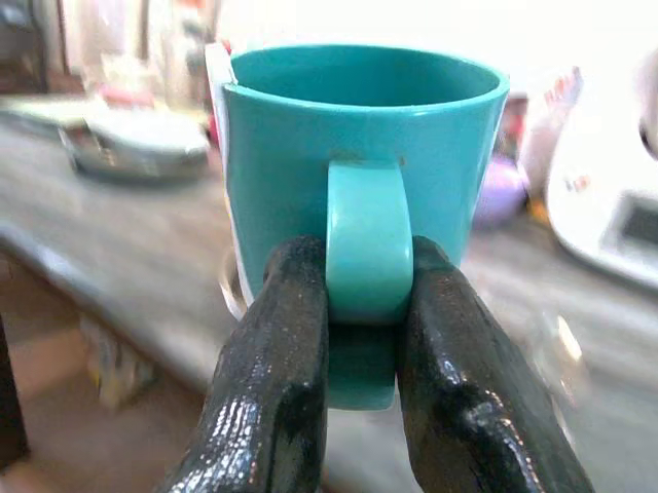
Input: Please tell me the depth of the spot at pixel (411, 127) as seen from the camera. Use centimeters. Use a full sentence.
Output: Measured from the camera, the spot at pixel (411, 127) is 8.6 centimeters away.
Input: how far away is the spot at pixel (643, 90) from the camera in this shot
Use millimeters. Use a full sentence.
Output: Along the camera's viewing axis, the spot at pixel (643, 90) is 537 millimeters out.
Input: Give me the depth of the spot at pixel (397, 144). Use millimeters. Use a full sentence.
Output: The range from the camera to the spot at pixel (397, 144) is 87 millimeters.
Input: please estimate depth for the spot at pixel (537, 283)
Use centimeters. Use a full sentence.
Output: The estimated depth of the spot at pixel (537, 283) from the camera is 43.4 centimeters.
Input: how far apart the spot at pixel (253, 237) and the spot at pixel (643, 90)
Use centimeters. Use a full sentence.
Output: The 3D distance between the spot at pixel (253, 237) and the spot at pixel (643, 90) comes to 62.9 centimeters.
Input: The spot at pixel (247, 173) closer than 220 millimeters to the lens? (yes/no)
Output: yes
